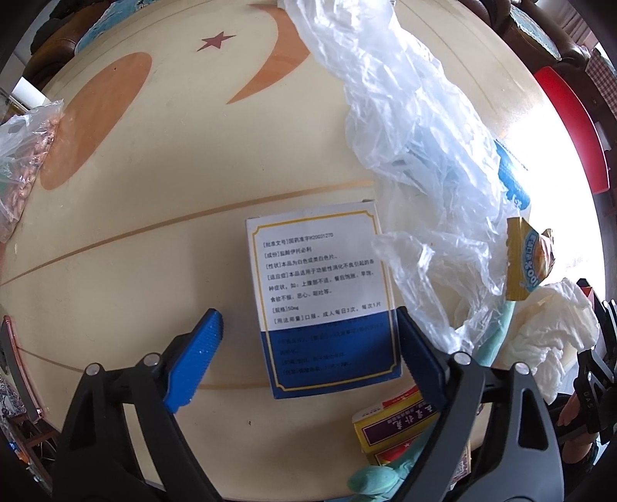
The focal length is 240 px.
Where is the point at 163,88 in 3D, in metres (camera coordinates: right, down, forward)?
(-0.220, -0.241, 0.246)

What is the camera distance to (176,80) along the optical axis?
0.812ft

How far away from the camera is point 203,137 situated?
22.8cm

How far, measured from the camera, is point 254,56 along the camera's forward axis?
0.817 ft

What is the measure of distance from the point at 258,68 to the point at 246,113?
88 mm

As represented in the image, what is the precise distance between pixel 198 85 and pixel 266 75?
0.097 metres

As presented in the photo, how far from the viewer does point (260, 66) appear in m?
0.245

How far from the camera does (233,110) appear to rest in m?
0.232

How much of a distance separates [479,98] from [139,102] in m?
0.543

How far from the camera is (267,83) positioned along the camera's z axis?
238 millimetres

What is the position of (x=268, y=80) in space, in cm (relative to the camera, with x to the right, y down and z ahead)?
(-5.0, -21.0, 23.9)

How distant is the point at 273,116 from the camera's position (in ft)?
0.752

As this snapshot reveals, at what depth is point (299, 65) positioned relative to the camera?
0.243m

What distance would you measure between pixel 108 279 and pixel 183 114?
0.727ft
